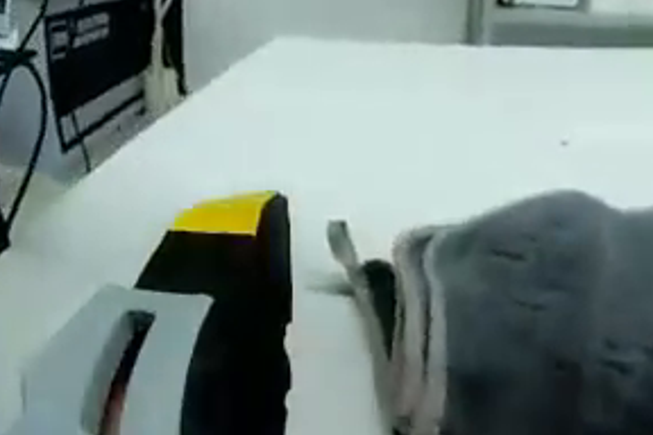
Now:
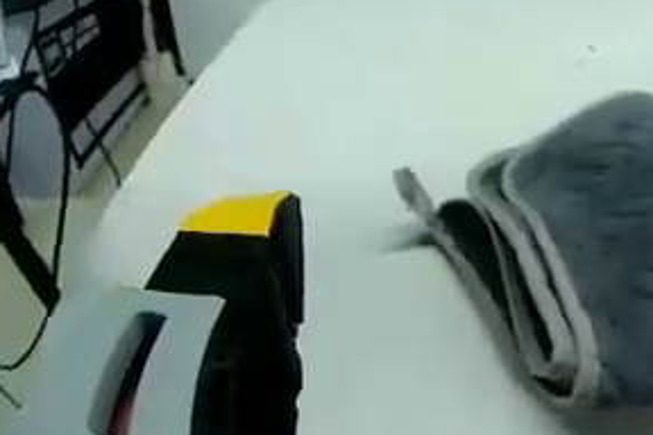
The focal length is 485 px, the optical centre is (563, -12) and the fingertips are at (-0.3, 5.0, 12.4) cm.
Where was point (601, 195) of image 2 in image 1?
[510, 283]
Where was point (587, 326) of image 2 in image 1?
[441, 394]
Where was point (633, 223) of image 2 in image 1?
[529, 314]
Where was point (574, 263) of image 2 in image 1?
[456, 339]
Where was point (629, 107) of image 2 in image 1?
[566, 206]
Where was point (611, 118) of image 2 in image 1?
[544, 214]
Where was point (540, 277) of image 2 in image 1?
[418, 343]
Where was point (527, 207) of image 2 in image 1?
[435, 281]
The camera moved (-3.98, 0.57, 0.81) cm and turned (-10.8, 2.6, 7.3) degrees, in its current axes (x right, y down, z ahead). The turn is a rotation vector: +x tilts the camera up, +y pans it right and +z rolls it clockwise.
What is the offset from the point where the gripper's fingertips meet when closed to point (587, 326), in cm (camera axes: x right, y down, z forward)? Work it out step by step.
Same point in image 1: (441, 394)
Lens distortion: too large to triangulate
Depth ≈ 13.8 cm
Right of the camera ≈ 0.8 cm
Down from the camera ≈ 11.8 cm
From the fingertips = (right, down, depth) − fingertips = (0.8, 11.8, 13.8) − (-0.3, 5.0, 12.4) = (1.1, 6.8, 1.4) cm
Between the fingers? no
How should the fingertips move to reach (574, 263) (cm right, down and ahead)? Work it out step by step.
Same point in image 1: (456, 339)
Lens distortion: too large to triangulate
Depth ≈ 17.8 cm
Right of the camera ≈ 0.5 cm
Down from the camera ≈ 11.5 cm
From the fingertips = (right, down, depth) − fingertips = (0.5, 11.5, 17.8) − (-0.3, 5.0, 12.4) = (0.8, 6.5, 5.4) cm
Between the fingers? no
